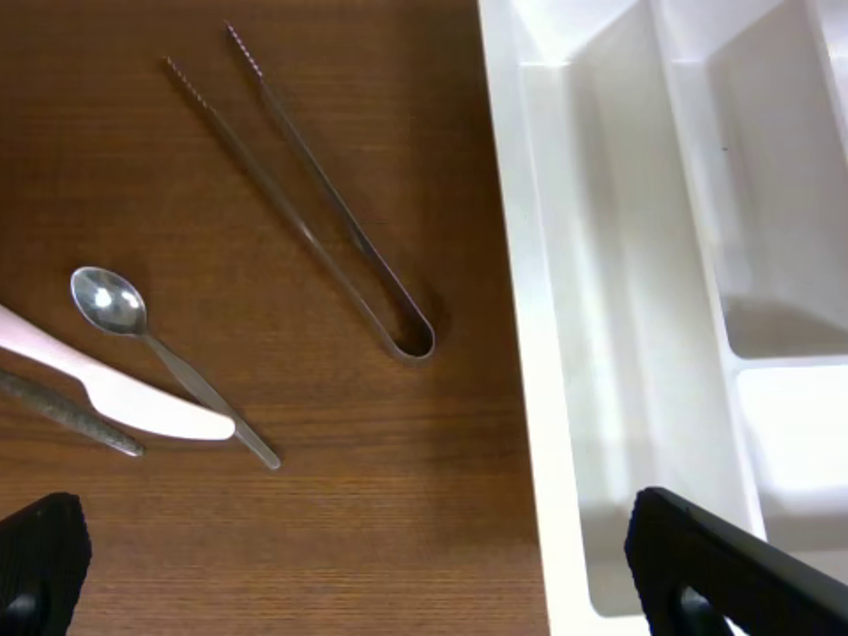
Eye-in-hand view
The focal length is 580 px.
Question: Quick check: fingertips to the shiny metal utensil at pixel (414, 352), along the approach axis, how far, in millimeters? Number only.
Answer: 191

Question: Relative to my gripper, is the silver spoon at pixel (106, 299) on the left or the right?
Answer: left

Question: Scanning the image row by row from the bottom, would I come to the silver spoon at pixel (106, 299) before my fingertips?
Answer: no

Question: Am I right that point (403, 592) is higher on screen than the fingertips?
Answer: no

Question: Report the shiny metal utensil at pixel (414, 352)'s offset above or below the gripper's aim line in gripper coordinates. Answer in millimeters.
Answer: down by 75

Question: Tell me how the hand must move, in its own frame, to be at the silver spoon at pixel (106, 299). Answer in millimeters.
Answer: left by 126, then down by 43, then forward by 187

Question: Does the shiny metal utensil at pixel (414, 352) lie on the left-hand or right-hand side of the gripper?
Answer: right

